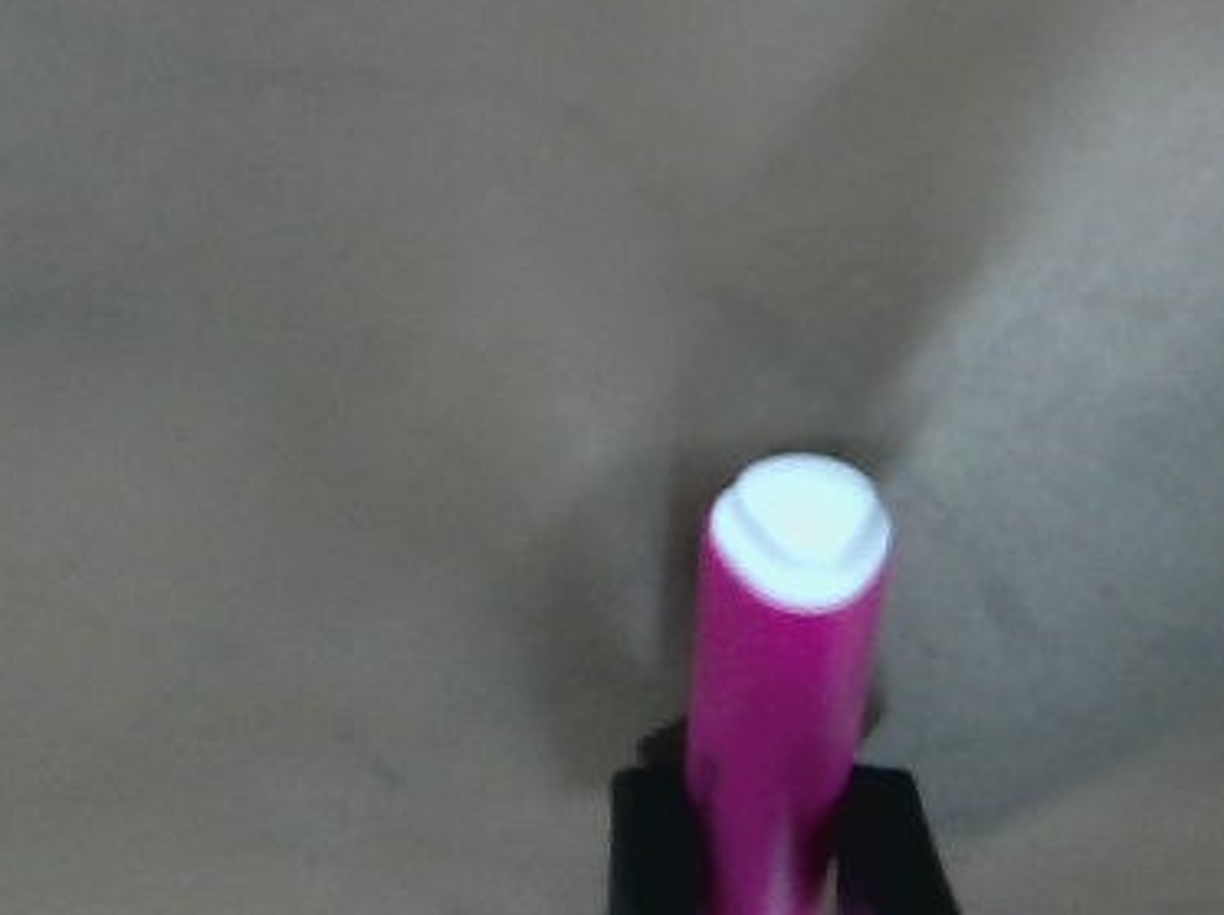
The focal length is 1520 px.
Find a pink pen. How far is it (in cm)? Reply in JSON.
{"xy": [799, 532], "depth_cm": 12.5}
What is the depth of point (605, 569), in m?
0.139
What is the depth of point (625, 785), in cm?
15.3
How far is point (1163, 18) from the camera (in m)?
0.110
